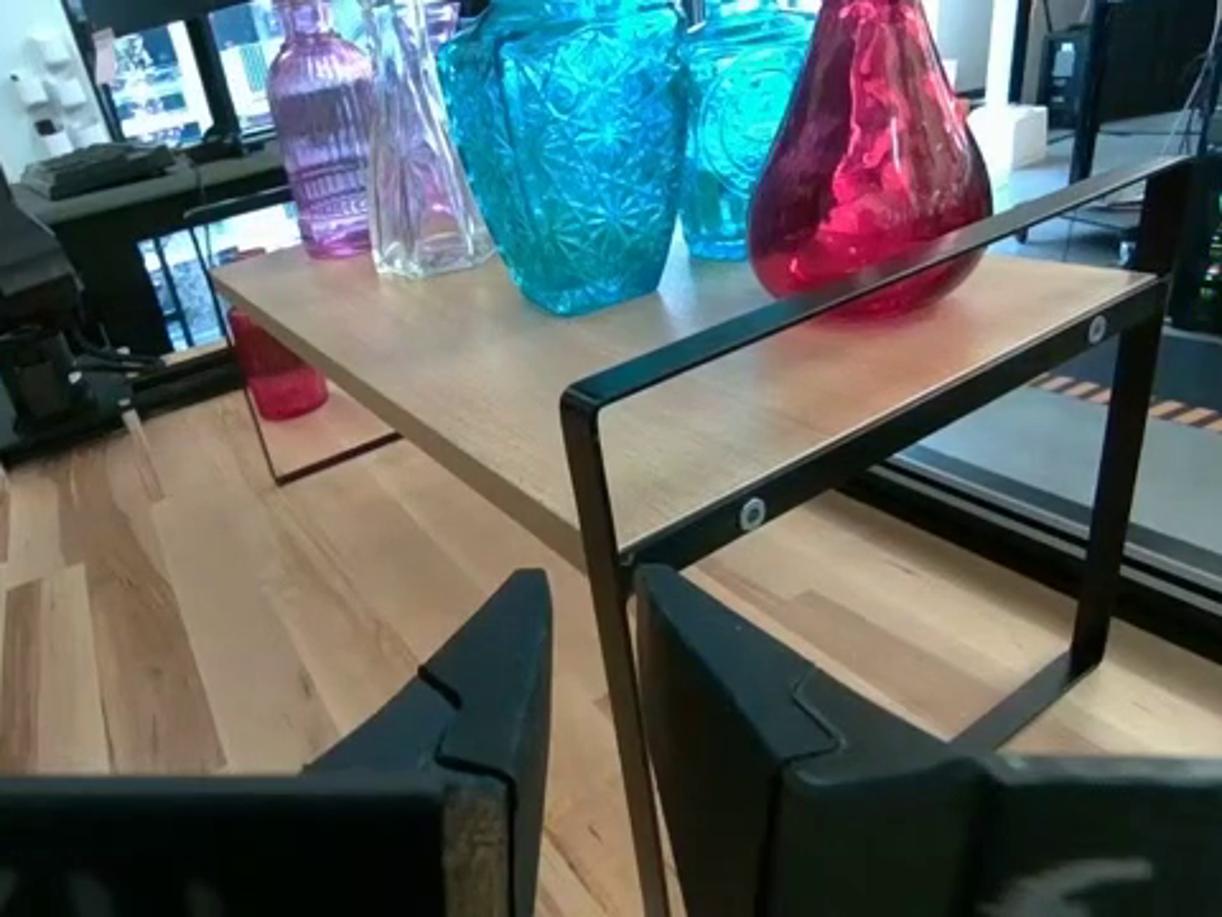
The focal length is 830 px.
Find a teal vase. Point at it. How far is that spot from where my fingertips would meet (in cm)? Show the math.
Where the fingertips would meet: at (596, 601), depth ≈ 10.9 cm
Teal vase: at (563, 87), depth ≈ 25.2 cm
Ahead = object depth − fingertip depth = 25.2 − 10.9 = 14.3 cm
Right of the fingertips ≈ 0.4 cm
Down from the fingertips ≈ -13.2 cm
Distance = √(ahead² + right² + down²) = √(14.3² + 0.4² + (-13.2)²) = 19.5 cm
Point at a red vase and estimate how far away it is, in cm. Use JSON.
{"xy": [874, 182], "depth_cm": 22.7}
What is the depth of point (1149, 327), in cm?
23.8
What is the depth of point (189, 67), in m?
1.452
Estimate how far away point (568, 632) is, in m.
0.371
